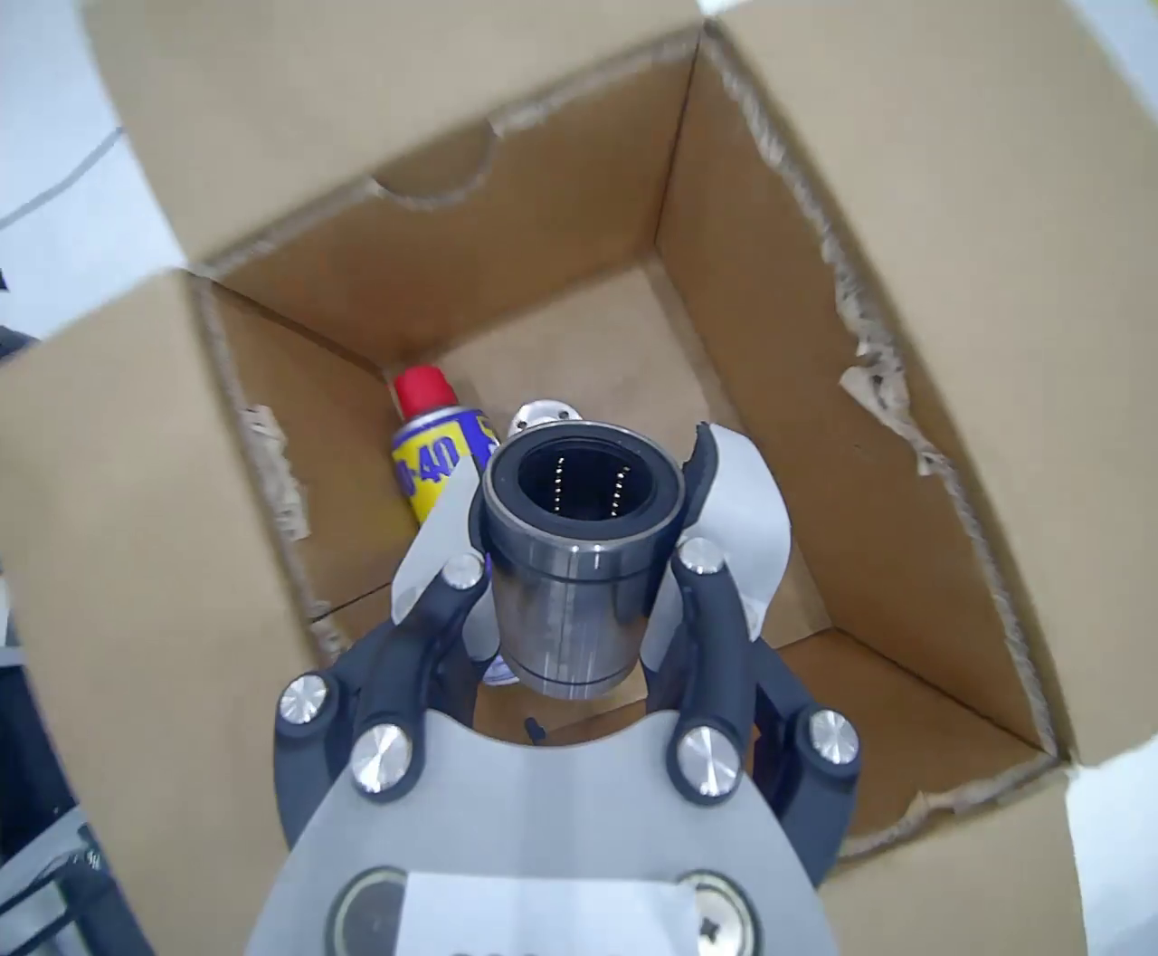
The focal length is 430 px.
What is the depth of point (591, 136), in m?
0.181
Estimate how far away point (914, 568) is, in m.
0.170
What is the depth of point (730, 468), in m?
0.096
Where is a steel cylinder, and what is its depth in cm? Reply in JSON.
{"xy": [579, 587], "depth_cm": 9.7}
